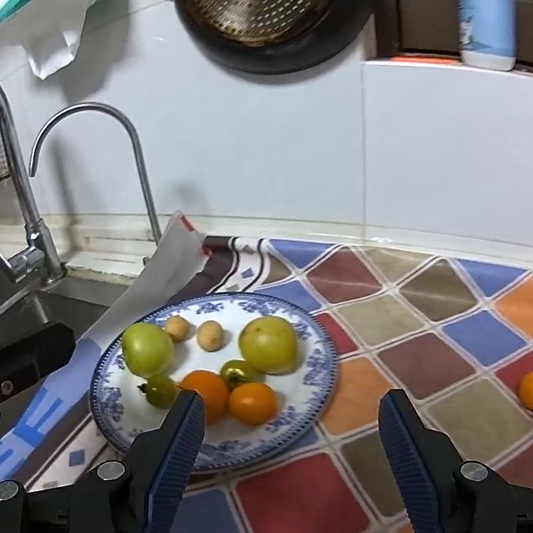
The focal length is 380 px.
Input: On the image's horizontal axis, does the orange at pixel [253, 405] fall left or right of the blue-and-white plate at pixel [123, 414]?
Output: right
Input: For grasp planning: is the width of the orange at pixel [253, 405] less than 7 cm? (yes/no)
Output: yes
